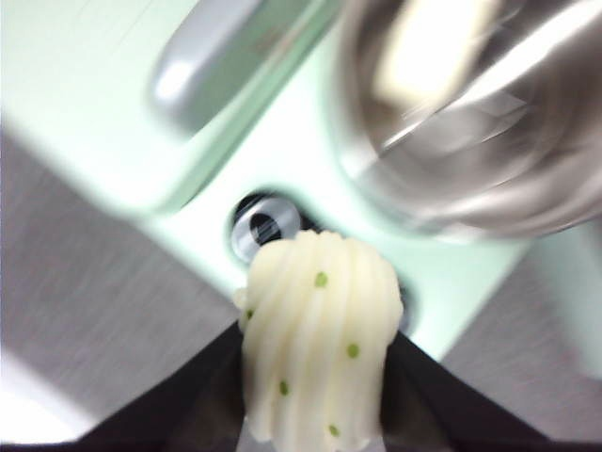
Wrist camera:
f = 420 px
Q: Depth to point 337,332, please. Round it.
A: 9 centimetres.
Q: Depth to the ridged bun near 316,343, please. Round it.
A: 9 centimetres.
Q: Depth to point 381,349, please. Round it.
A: 10 centimetres.
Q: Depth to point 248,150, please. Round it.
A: 26 centimetres.
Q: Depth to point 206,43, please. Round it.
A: 19 centimetres.
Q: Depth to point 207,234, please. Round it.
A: 26 centimetres.
